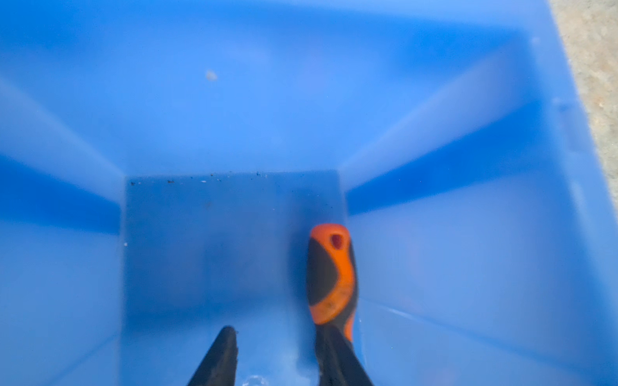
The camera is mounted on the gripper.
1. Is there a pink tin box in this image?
No.
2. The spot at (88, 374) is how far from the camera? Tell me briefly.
It's roughly 9.3 cm from the lens.
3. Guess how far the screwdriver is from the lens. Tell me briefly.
About 12.9 cm from the camera.
